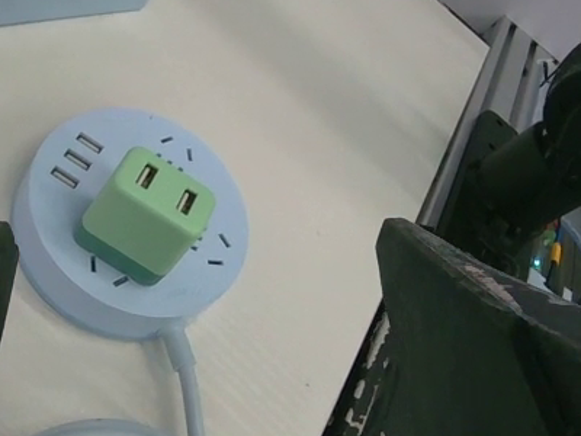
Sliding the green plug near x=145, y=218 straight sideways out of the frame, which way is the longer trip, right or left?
Right.
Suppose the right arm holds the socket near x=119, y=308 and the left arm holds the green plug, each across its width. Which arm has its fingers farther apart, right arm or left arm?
Right arm.
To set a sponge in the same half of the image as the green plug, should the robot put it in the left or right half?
Left.
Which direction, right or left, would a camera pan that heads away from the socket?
Right.
